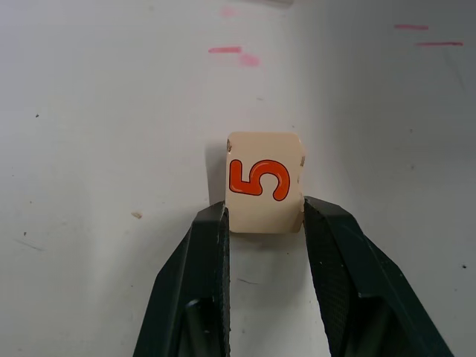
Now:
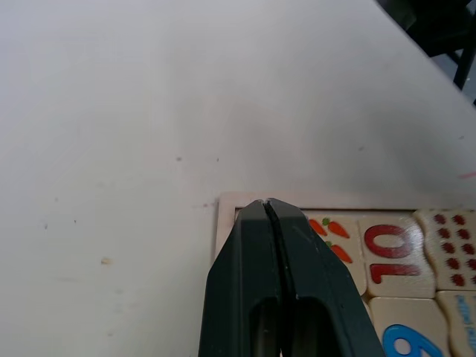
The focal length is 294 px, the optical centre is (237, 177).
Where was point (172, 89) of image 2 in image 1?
out of view
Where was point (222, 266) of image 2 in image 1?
on the gripper
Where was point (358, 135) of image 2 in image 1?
out of view
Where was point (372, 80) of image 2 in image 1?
out of view
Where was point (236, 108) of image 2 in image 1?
out of view
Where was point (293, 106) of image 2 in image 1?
out of view
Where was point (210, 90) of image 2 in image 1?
out of view
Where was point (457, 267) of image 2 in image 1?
out of view
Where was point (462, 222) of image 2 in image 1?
out of view
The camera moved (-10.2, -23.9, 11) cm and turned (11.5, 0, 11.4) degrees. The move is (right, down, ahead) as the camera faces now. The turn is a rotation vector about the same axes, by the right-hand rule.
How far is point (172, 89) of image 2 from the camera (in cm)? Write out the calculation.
Same point in image 1: out of view, so can't triangulate
Depth ≈ 18.8 cm
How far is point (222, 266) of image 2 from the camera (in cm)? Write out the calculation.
Same point in image 1: it moves with the camera, so can't triangulate
Depth ≈ 6.7 cm
